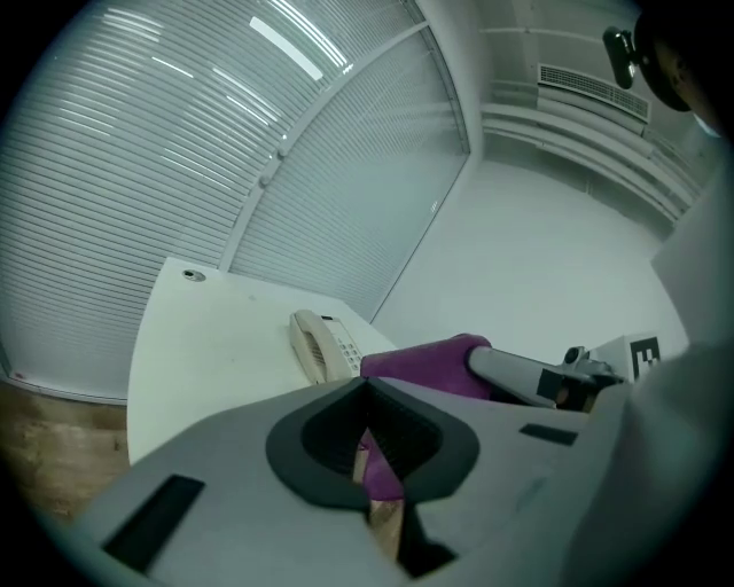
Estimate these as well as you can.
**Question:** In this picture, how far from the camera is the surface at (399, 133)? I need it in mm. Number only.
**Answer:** 666

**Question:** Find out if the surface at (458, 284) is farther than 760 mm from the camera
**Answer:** Yep.

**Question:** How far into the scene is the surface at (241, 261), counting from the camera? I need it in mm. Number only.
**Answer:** 530

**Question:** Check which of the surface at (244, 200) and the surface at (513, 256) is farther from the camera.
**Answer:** surface at (513, 256)

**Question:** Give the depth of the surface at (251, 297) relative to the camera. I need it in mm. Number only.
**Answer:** 460

